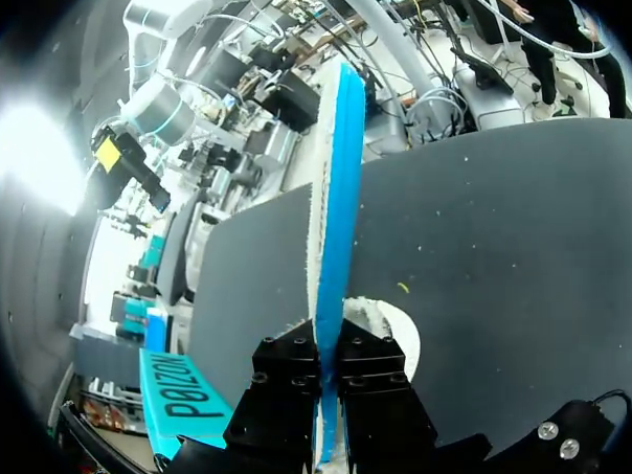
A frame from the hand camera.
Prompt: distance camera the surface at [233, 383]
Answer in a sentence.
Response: I'd estimate 30.8 cm.

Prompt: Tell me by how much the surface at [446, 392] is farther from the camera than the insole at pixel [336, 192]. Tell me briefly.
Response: Estimated 5.1 cm.

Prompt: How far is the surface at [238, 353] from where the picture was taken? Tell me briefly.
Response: Depth: 32.5 cm.

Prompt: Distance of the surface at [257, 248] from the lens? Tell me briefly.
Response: About 38.3 cm from the camera.

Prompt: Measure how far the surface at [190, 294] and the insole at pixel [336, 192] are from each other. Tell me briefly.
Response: Straight line: 130.4 cm.

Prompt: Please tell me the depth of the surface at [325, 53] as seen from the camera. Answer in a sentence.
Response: The camera is 267.2 cm from the surface at [325, 53].

